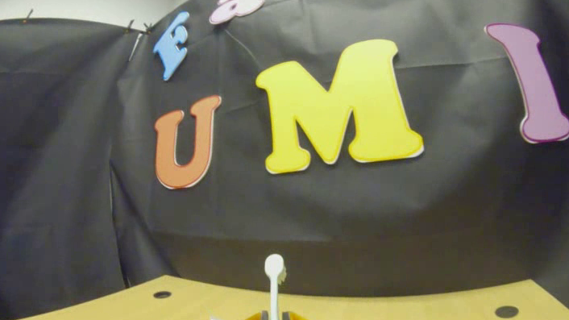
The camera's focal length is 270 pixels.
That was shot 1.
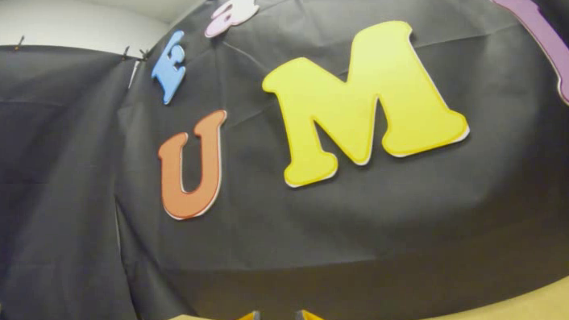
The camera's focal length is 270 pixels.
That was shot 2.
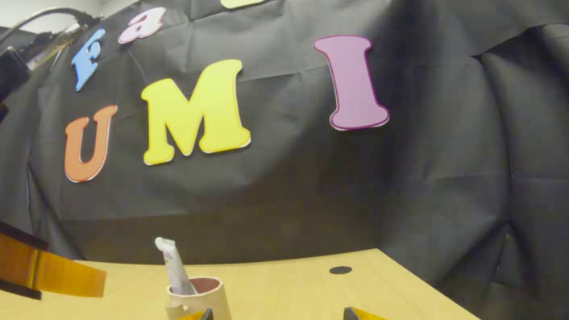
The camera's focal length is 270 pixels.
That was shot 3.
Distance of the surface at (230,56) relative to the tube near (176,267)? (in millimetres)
717 millimetres
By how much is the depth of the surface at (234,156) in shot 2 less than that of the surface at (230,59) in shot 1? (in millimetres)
162 millimetres
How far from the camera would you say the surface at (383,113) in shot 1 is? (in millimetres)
503 millimetres
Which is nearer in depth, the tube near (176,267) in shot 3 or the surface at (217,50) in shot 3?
the tube near (176,267) in shot 3
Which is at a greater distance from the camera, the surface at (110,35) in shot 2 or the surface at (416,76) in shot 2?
the surface at (110,35) in shot 2
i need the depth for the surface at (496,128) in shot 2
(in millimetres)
308 millimetres
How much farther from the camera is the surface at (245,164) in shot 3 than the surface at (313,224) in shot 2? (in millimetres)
221 millimetres
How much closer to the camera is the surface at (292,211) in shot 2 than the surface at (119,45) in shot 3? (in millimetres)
406 millimetres
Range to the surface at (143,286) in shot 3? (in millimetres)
476 millimetres
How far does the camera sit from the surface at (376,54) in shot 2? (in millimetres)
460 millimetres
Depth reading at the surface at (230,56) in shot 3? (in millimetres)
756 millimetres
